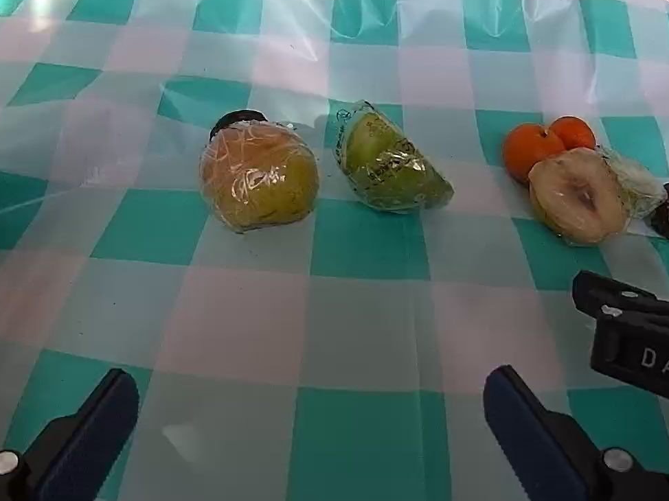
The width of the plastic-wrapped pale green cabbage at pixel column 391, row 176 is 0.04m.
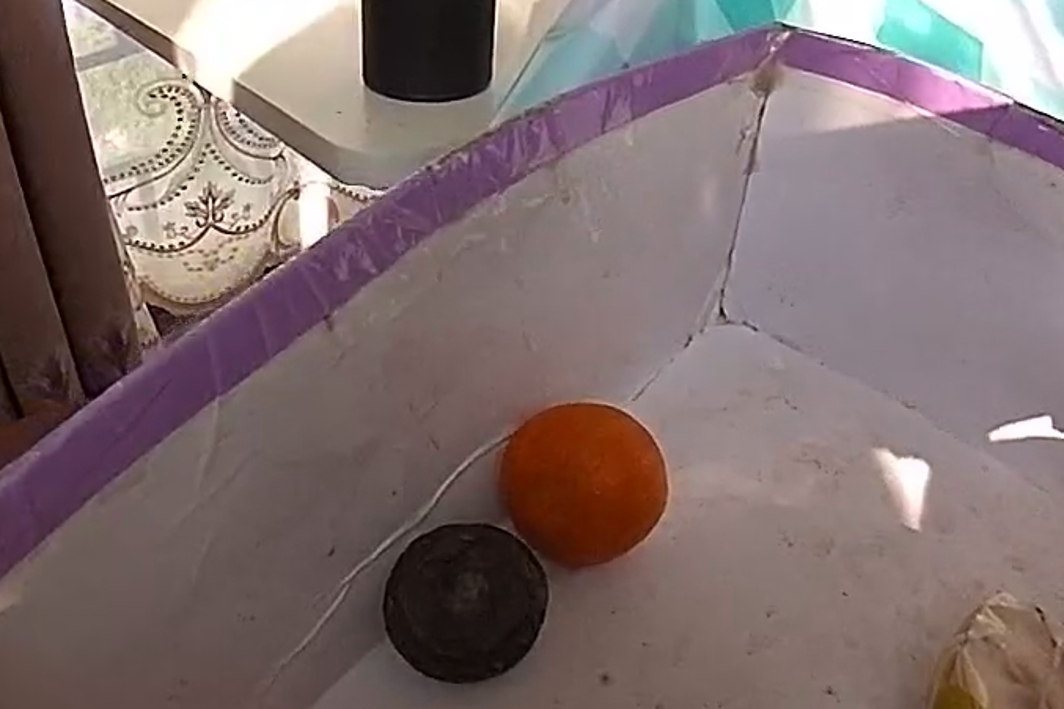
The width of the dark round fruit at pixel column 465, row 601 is 0.04m.
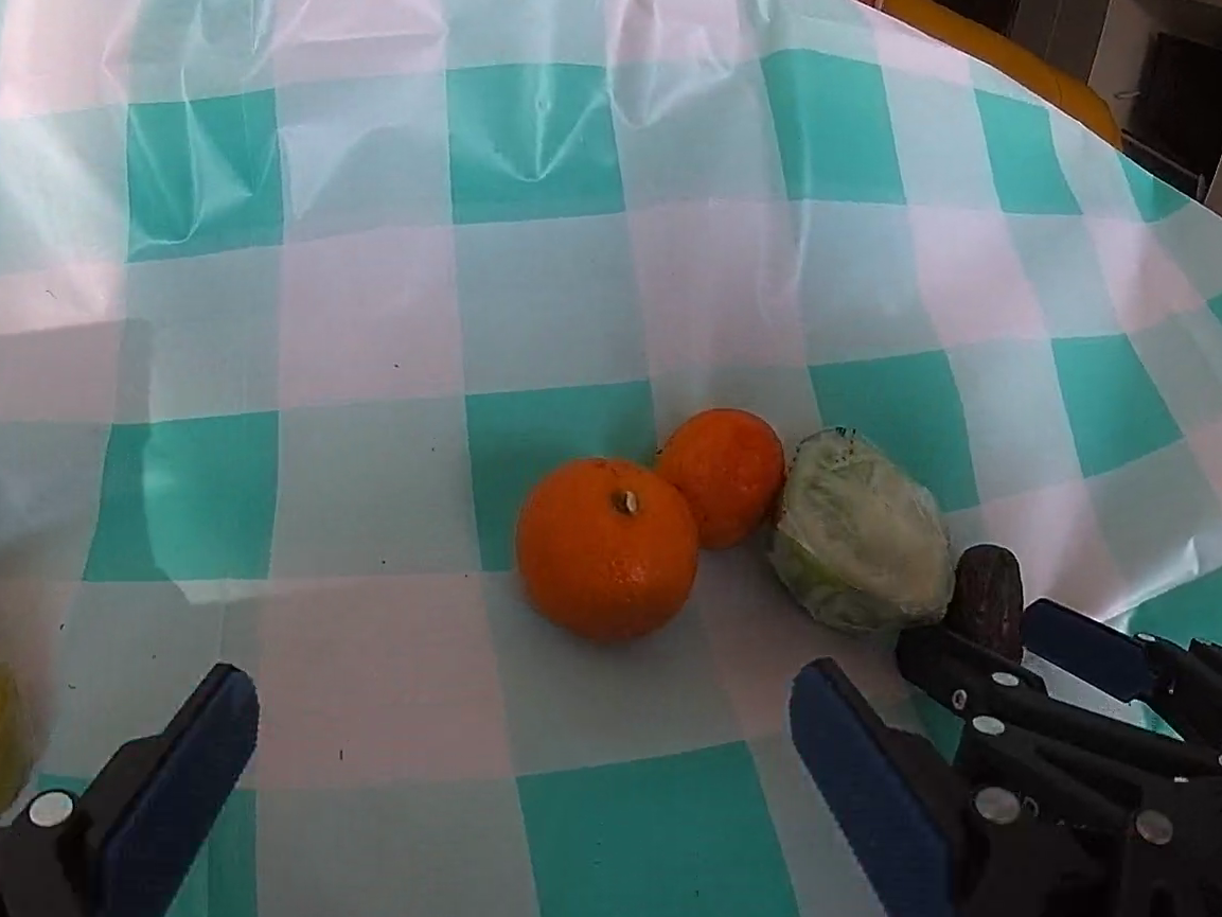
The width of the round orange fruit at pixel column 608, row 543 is 0.04m.
